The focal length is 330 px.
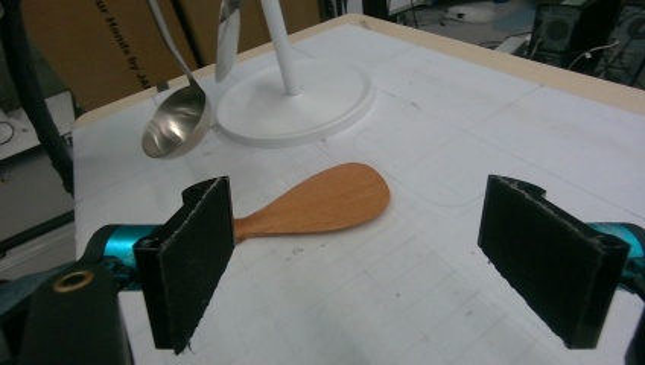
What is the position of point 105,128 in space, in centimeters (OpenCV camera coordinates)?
(-31.2, -7.7, 47.3)

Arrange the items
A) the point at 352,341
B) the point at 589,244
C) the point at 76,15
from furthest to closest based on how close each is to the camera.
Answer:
1. the point at 76,15
2. the point at 352,341
3. the point at 589,244

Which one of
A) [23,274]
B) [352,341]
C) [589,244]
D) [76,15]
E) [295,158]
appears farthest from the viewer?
[76,15]

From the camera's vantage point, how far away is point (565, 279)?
0.224 feet

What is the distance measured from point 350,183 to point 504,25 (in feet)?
8.027

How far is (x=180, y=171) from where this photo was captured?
36.7 centimetres

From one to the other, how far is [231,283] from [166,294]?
0.192 meters

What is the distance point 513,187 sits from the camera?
0.084 meters

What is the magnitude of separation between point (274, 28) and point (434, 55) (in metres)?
0.240

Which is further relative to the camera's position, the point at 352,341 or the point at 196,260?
the point at 352,341

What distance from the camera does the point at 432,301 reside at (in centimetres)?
21.3

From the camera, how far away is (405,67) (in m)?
0.464

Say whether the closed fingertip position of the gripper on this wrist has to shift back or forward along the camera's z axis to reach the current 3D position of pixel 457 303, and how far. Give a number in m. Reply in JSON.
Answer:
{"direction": "forward", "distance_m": 0.098}

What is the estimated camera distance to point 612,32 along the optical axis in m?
1.357

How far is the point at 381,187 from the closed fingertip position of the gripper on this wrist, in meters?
0.178

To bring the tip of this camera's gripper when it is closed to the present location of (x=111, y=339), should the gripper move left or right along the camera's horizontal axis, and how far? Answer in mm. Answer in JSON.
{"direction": "left", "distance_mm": 39}

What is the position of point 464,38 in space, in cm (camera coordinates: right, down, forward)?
(91.2, -91.6, 210.6)

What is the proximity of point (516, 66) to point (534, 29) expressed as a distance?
1318mm

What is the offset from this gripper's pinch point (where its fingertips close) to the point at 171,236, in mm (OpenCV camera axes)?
(-41, 5, -43)

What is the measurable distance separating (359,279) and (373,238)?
0.037 metres

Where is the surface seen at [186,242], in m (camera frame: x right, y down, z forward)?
(-0.030, 0.014, 0.074)

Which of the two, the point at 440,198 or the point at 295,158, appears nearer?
the point at 440,198

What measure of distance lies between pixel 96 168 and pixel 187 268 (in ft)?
1.337

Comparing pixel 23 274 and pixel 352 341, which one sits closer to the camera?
pixel 352 341

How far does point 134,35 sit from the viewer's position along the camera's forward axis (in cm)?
151.7

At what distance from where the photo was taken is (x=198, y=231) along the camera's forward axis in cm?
7.9

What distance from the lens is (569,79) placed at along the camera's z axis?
0.395m
